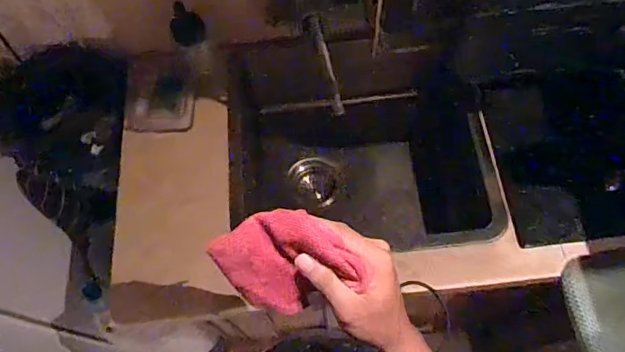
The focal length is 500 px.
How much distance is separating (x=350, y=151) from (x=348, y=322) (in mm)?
651

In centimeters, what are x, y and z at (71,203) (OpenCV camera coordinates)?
(-49.0, 5.5, 101.4)

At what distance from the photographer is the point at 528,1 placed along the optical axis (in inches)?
31.74

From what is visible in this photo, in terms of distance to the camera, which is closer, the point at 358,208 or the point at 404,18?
the point at 404,18

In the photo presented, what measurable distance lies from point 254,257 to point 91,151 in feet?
2.25

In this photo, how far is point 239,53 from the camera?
0.94 m

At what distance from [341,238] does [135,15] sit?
0.67 metres

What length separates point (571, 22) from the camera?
0.77 metres

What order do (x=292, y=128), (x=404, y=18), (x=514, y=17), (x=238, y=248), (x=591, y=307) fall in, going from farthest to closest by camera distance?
(x=292, y=128) > (x=404, y=18) > (x=514, y=17) > (x=591, y=307) > (x=238, y=248)

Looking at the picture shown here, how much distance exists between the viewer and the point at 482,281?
2.621 ft

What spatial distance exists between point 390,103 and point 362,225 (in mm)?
263

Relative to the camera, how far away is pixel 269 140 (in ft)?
3.45

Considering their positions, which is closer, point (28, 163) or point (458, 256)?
point (458, 256)

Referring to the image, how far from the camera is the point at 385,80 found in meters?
1.00

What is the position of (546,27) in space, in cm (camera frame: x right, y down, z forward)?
(37.5, -23.7, 80.1)

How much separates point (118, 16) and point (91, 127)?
0.23 metres

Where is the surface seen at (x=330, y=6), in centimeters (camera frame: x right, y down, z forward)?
(3.4, -31.3, 92.1)

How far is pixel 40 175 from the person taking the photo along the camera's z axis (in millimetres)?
965

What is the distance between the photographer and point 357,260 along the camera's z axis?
1.397 ft

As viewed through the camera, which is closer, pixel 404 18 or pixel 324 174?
pixel 404 18

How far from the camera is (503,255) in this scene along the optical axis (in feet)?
2.62

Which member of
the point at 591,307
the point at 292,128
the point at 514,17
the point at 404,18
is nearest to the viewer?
the point at 591,307

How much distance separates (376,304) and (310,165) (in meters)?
0.65
